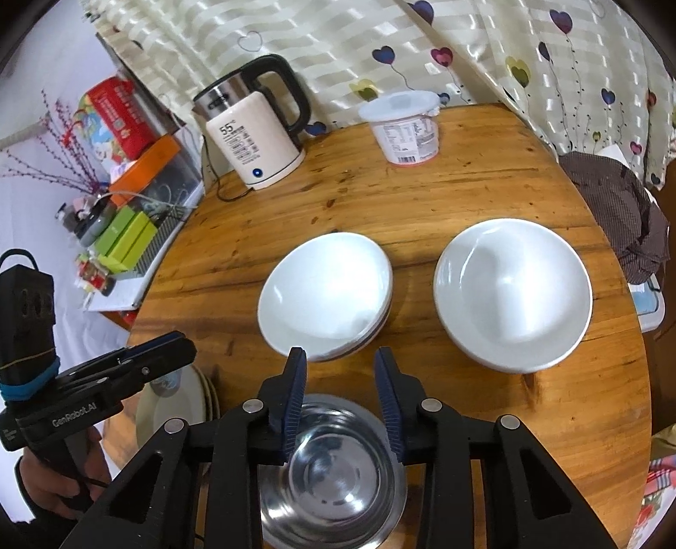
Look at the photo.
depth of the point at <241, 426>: 6.6 cm
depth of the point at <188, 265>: 45.1 cm
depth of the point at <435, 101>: 28.0 cm
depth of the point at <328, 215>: 35.6 cm
